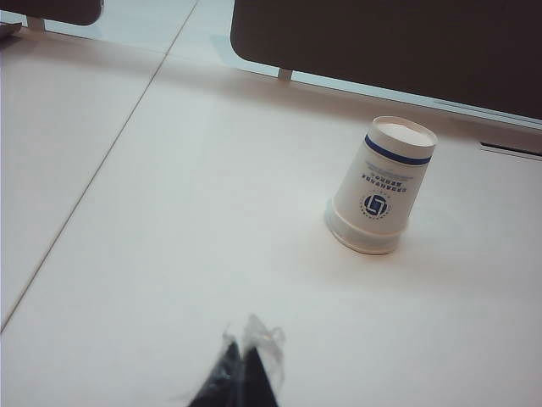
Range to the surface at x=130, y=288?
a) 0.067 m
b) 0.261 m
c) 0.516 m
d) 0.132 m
b
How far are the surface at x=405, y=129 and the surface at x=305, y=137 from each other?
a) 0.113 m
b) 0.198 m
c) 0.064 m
b
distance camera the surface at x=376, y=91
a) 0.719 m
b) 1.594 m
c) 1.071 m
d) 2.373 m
a
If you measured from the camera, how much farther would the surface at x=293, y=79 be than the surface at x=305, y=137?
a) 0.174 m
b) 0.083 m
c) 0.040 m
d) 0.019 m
a
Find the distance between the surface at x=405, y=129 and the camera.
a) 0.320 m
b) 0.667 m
a
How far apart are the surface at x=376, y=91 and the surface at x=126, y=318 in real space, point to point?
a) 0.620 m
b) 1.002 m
a
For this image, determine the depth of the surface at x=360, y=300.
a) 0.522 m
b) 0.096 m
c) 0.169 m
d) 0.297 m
d
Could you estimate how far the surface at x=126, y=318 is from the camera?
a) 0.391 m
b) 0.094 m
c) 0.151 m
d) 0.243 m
d
